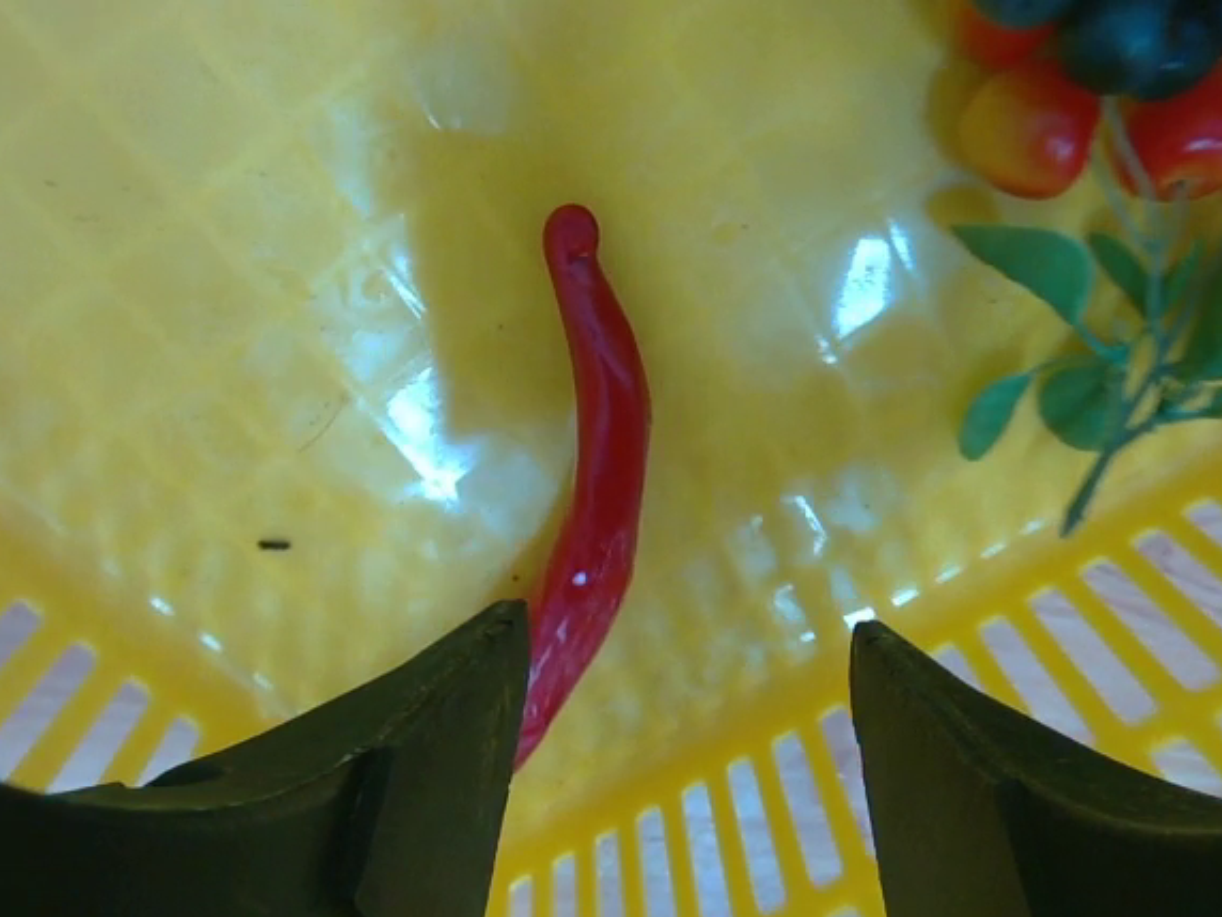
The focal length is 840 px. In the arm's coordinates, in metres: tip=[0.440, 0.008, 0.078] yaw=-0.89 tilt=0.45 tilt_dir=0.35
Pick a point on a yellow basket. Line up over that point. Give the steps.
Yellow basket: at (276, 321)
Spot straight below the gripper: (656, 498)
Offset right in the picture ≈ -0.077 m
Offset up in the picture ≈ 0.045 m
Picture right, in the arm's axes = (cos(yaw), sin(yaw)) = (cos(-0.89), sin(-0.89)) = (0.629, -0.777)
Picture up, in the arm's axes = (-sin(yaw), cos(yaw)) = (0.777, 0.629)
Move = offset right × picture right + offset up × picture up = -0.077 × (0.629, -0.777) + 0.045 × (0.777, 0.629) = (-0.013, 0.088) m
Goal = tip + move = (0.440, 0.008) + (-0.013, 0.088) = (0.427, 0.096) m
Distance to move = √((-0.013)² + 0.088²) = 0.089 m
Lined up before moving (within 0.02 m)? 0.089 ≥ 0.02, so no
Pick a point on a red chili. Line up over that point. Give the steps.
Red chili: at (575, 603)
Spot straight below the gripper: (656, 498)
Offset right in the picture ≈ -0.020 m
Offset up in the picture ≈ -0.013 m
Picture right, in the arm's axes = (cos(yaw), sin(yaw)) = (cos(-0.89), sin(-0.89)) = (0.629, -0.777)
Picture up, in the arm's axes = (-sin(yaw), cos(yaw)) = (0.777, 0.629)
Move = offset right × picture right + offset up × picture up = -0.020 × (0.629, -0.777) + (-0.013) × (0.777, 0.629) = (-0.023, 0.007) m
Goal = tip + move = (0.440, 0.008) + (-0.023, 0.007) = (0.417, 0.015) m
Distance to move = √((-0.023)² + 0.007²) = 0.024 m
Lined up before moving (within 0.02 m)? 0.024 ≥ 0.02, so no
